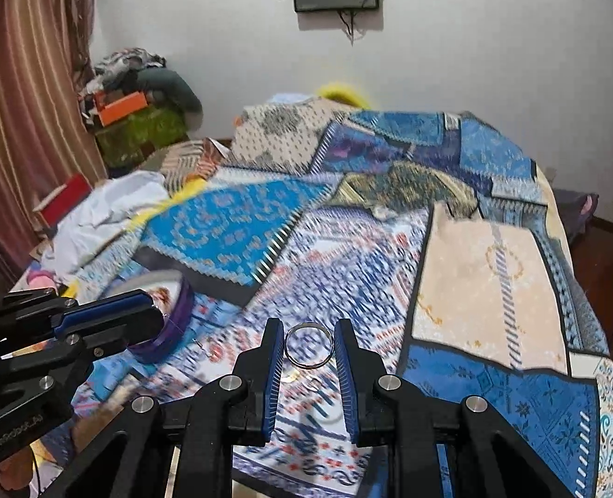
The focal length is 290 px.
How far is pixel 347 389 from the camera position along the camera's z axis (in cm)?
8.0

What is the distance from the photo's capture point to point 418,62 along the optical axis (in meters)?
1.083

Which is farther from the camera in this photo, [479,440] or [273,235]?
[273,235]

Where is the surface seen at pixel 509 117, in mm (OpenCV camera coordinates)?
(1026, -676, 1076)

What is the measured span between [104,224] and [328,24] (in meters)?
1.292

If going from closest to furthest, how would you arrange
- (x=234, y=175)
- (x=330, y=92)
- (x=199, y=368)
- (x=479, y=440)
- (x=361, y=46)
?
(x=479, y=440) < (x=199, y=368) < (x=234, y=175) < (x=361, y=46) < (x=330, y=92)

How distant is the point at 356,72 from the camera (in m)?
1.221

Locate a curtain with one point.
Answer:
(2, 113)

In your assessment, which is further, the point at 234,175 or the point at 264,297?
the point at 234,175

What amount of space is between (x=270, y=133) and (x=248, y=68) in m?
1.048

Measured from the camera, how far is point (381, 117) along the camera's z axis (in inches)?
28.27

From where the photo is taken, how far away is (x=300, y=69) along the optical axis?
4.220ft

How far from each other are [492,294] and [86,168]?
202.4 centimetres

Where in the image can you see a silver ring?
(308, 346)

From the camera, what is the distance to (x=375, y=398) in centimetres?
7.2

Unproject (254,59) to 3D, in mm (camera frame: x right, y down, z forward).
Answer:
(-278, -1033, 1302)

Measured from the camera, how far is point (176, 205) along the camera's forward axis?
0.401 metres

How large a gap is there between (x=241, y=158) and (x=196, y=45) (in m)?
1.277

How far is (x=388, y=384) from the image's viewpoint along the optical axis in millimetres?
74
